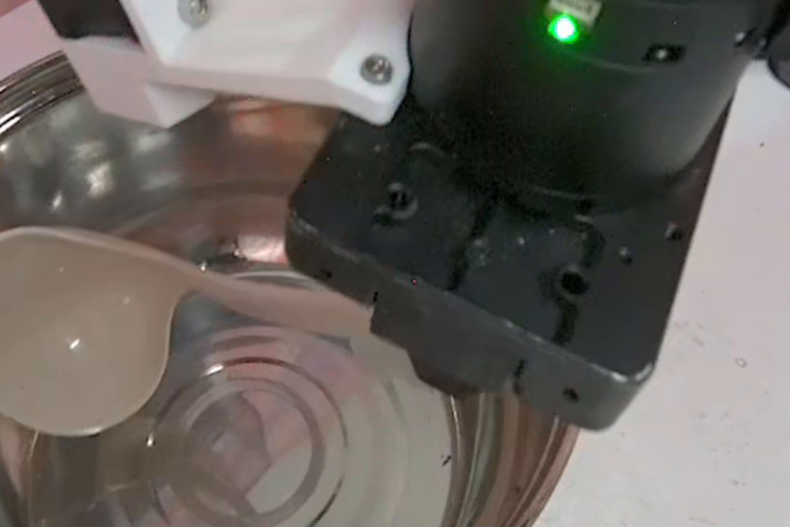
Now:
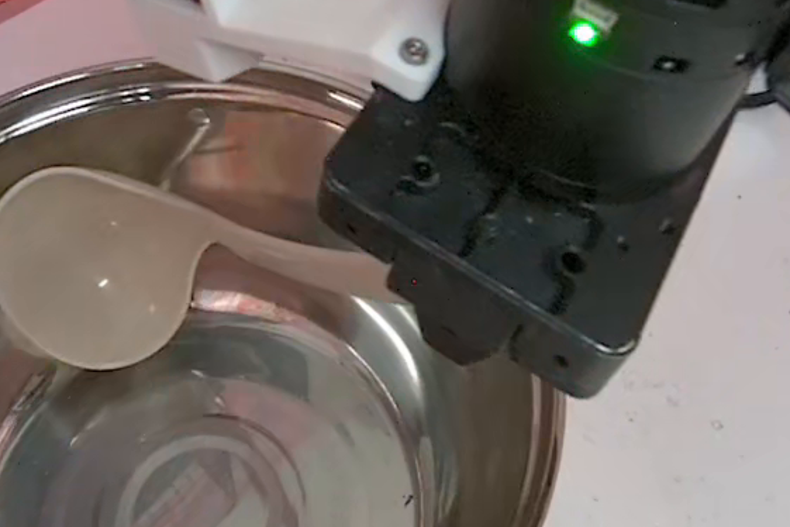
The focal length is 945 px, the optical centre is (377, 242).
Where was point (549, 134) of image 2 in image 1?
moved
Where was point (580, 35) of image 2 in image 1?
moved
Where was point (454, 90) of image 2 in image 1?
moved
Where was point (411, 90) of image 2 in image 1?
moved
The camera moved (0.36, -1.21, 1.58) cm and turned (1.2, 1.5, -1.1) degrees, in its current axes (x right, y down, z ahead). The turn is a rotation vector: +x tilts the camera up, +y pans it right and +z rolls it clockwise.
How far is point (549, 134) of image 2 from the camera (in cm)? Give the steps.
Same point in image 1: it moved, so can't triangulate
Estimated depth ≈ 17.2 cm
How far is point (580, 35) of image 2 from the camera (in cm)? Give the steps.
Same point in image 1: it moved, so can't triangulate
Estimated depth ≈ 15.3 cm
